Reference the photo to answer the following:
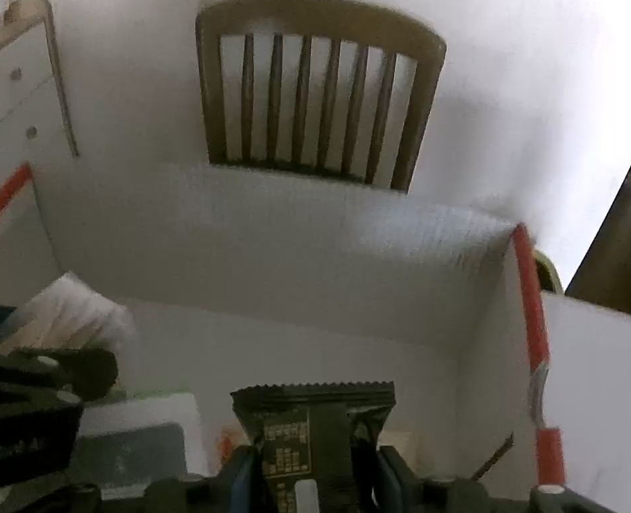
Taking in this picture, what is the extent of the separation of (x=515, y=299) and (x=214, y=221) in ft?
0.525

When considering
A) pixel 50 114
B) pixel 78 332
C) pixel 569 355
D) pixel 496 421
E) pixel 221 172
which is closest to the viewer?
pixel 78 332

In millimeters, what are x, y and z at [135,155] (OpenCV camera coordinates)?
(-422, -250, 1118)

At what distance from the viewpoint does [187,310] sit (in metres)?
0.315

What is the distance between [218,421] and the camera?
25.9 cm

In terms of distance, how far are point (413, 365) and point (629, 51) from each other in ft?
2.958

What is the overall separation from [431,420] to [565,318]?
146mm

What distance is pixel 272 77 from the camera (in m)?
0.948

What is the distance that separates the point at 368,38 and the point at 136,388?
77.0cm

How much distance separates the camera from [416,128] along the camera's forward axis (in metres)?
0.905

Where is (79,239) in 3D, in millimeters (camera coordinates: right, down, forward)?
(-147, -15, 287)

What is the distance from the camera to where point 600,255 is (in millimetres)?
1648

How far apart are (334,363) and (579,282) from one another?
4.967 ft

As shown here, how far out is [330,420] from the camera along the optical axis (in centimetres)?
13.4

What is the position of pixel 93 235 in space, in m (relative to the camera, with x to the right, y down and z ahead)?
(-0.135, -0.017, 0.285)

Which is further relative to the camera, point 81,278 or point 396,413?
point 81,278

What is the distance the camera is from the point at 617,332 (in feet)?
1.082

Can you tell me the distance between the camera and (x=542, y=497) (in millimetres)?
79

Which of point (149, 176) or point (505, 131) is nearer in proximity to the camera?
point (149, 176)

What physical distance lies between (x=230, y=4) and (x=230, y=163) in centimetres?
35.3

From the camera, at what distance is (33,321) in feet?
0.554

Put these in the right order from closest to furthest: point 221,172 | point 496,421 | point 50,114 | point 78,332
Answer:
1. point 78,332
2. point 496,421
3. point 221,172
4. point 50,114
